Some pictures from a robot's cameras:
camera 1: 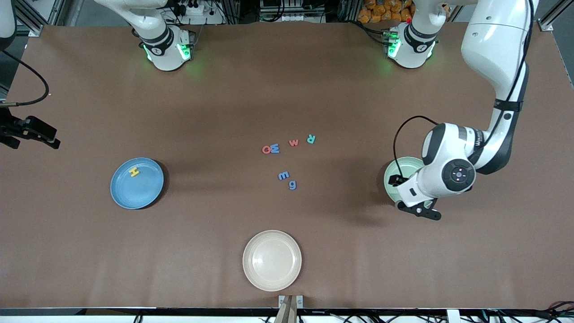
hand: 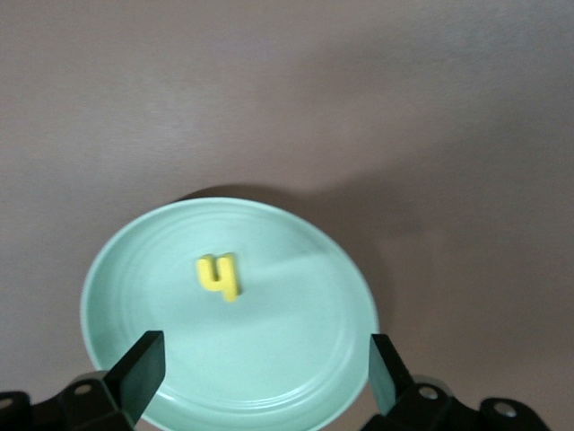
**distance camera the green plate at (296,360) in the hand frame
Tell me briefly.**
Close to 264 mm.

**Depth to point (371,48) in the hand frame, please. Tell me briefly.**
200 mm from the camera.

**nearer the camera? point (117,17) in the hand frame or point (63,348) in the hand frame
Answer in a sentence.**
It looks like point (117,17) in the hand frame is nearer.

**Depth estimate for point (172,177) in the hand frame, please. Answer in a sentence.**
It's 228 mm away.

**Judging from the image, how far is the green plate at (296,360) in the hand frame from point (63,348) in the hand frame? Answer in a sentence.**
I get 187 mm.

